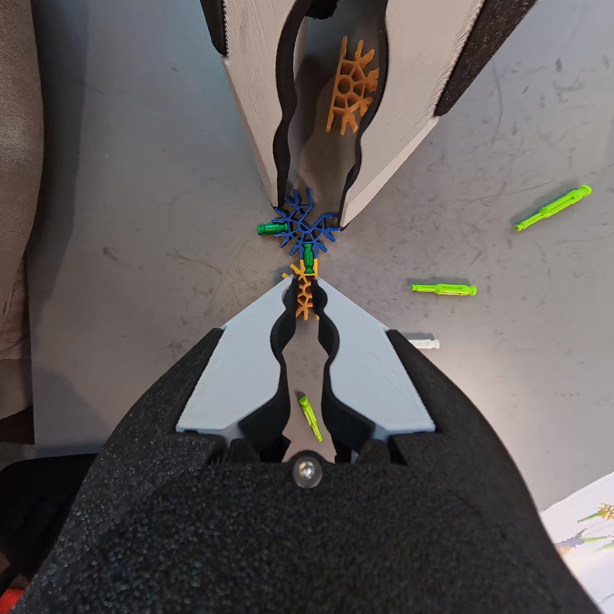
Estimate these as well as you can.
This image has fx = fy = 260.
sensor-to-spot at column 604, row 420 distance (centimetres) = 18
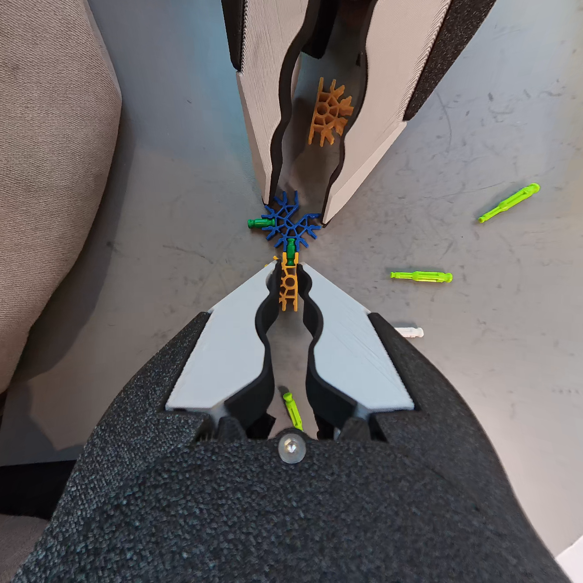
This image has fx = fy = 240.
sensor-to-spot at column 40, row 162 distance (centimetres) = 12
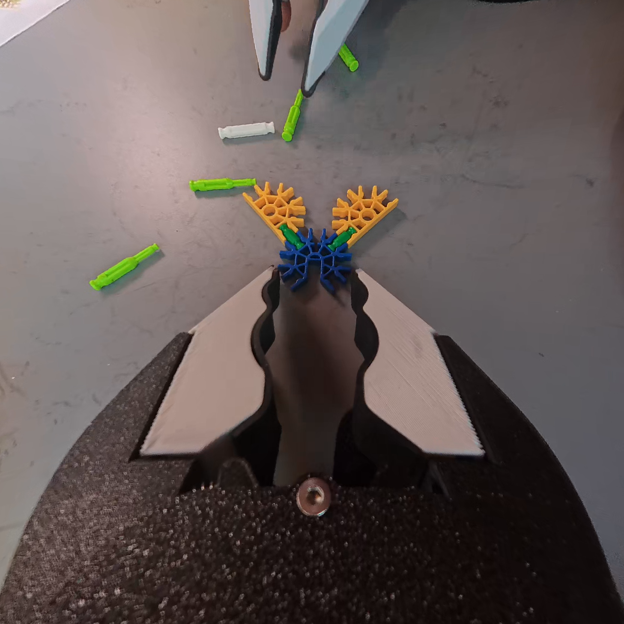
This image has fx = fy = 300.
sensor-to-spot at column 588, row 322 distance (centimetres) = 14
